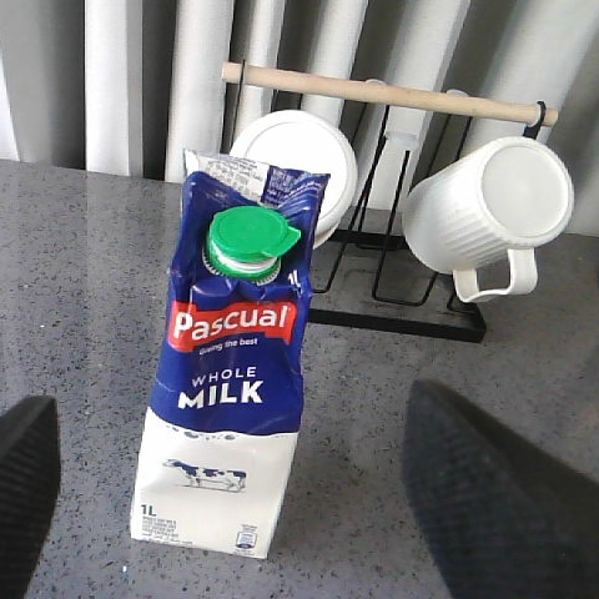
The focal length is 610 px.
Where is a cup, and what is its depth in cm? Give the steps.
Pixel: (501, 202)
Endpoints: (459, 159), (534, 286)
Span in pixels = sqrt((534 - 459)**2 + (286 - 159)**2) = 147 px
Real span ~ 9.8 cm
Distance from the camera = focal length * real span / span in pixels = 610 * 9.8 / 147 = 40.7 cm
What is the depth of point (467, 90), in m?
0.604
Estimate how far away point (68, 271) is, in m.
0.510
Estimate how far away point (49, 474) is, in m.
0.100
